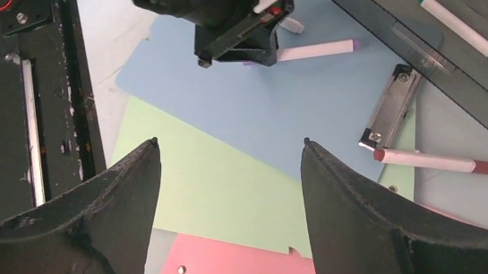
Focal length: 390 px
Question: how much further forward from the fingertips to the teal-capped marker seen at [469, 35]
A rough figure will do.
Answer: 22 cm more.

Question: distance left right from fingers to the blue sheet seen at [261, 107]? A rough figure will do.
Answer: Estimate: 3 cm to the right.

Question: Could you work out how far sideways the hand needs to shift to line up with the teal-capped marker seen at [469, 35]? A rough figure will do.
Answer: Something like 24 cm to the right.

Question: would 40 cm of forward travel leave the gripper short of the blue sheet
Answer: no

